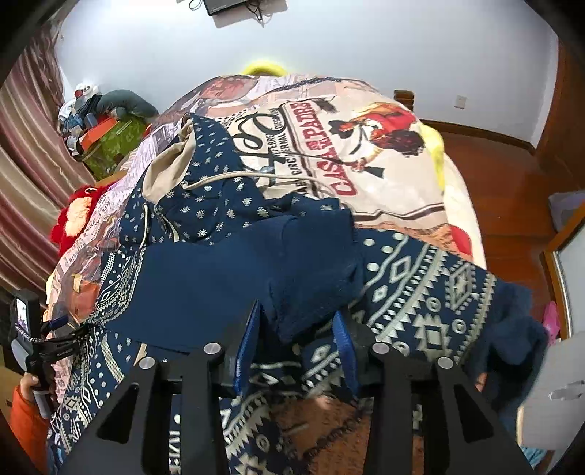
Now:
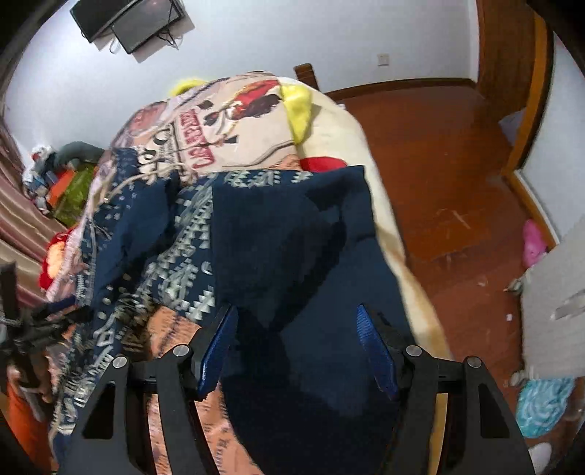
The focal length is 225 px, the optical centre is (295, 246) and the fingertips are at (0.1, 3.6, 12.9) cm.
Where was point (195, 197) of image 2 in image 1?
[387, 264]
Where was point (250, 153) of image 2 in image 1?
[402, 201]
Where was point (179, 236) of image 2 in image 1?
[375, 319]
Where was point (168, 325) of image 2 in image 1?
[336, 419]
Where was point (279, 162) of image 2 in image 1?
[436, 228]
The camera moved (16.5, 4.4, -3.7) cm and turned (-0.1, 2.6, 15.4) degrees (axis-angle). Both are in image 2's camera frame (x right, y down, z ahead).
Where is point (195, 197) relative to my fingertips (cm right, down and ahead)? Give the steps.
Match in image 1: (387, 264)
Lens distortion: too large to triangulate
Depth ≈ 20.5 cm
Right of the camera ≈ -10.0 cm
Down from the camera ≈ -5.0 cm
From the fingertips = (right, down, depth) − fingertips = (-10.0, -5.0, 20.5) − (0.1, 3.6, 12.9) = (-10.1, -8.6, 7.6) cm
Between the fingers? no
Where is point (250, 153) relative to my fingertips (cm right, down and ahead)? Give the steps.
Match in image 1: (402, 201)
Lens distortion: too large to triangulate
Depth ≈ 29.5 cm
Right of the camera ≈ -6.4 cm
Down from the camera ≈ -13.3 cm
From the fingertips = (right, down, depth) − fingertips = (-6.4, -13.3, 29.5) − (0.1, 3.6, 12.9) = (-6.5, -16.9, 16.6) cm
Between the fingers? no
